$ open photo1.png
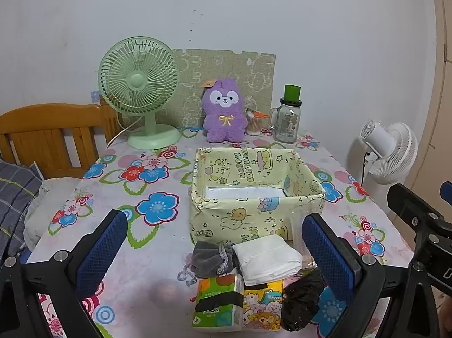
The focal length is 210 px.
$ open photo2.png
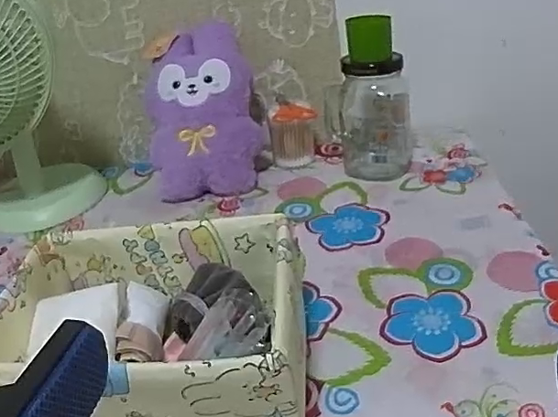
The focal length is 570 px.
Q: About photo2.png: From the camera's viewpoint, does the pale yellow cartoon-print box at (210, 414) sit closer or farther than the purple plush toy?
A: closer
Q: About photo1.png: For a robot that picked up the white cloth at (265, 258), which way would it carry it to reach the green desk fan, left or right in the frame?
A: left
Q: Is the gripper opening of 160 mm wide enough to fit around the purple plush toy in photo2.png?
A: yes
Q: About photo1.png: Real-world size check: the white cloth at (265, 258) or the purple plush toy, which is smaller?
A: the white cloth
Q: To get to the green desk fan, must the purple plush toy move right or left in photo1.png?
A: left
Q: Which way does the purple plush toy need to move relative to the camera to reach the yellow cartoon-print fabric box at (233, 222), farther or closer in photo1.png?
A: closer
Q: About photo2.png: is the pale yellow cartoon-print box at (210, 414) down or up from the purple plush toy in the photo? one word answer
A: down
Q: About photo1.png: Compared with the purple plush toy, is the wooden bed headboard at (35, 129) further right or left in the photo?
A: left
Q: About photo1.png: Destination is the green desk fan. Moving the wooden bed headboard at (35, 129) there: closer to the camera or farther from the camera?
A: closer
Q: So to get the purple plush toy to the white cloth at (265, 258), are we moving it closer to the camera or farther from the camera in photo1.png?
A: closer
